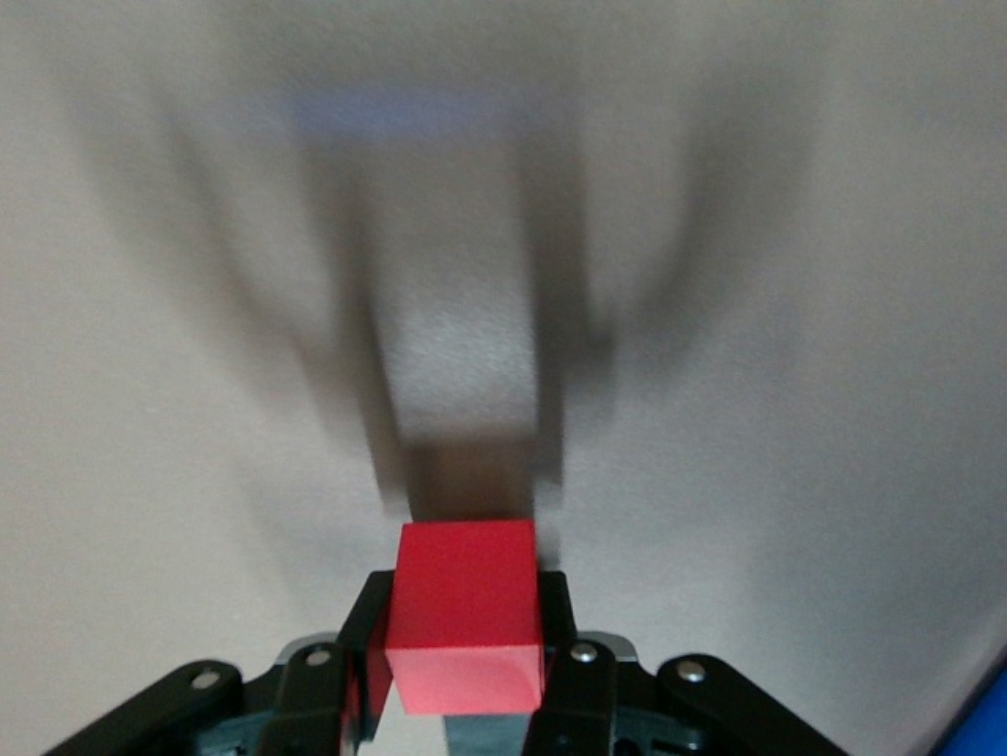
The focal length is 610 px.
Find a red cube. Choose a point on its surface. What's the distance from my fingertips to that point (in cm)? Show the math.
Where the fingertips would meet: pixel (467, 602), depth ≈ 16.4 cm
Red cube: pixel (468, 615), depth ≈ 14.2 cm
Forward = object depth - fingertip depth = 14.2 - 16.4 = -2.2 cm
Right of the fingertips ≈ 0.2 cm
Down from the fingertips ≈ -0.5 cm
Straight-line distance = √(forward² + right² + down²) = √((-2.2)² + 0.2² + (-0.5)²) = 2.3 cm
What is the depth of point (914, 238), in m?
0.14
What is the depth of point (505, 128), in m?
0.12
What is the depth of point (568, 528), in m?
0.18
